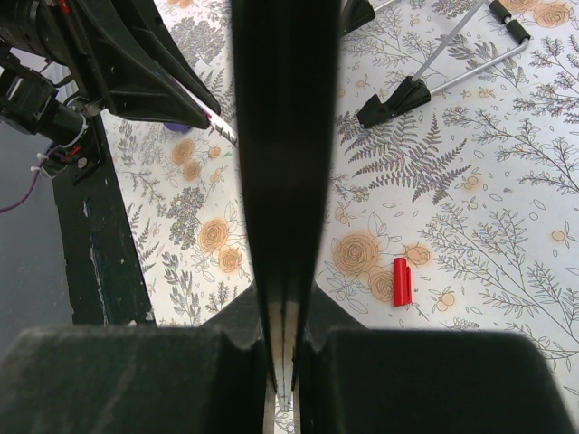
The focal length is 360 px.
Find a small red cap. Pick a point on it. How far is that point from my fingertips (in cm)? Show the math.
Where the fingertips would meet: pixel (286, 266), depth ≈ 14.9 cm
Small red cap: pixel (403, 285), depth ≈ 30.1 cm
Forward = object depth − fingertip depth = 30.1 − 14.9 = 15.2 cm
Right of the fingertips ≈ 9.8 cm
Down from the fingertips ≈ 3.5 cm
Distance = √(forward² + right² + down²) = √(15.2² + 9.8² + 3.5²) = 18.4 cm
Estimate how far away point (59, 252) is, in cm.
52.9
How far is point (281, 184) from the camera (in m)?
0.05
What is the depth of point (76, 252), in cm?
51.2
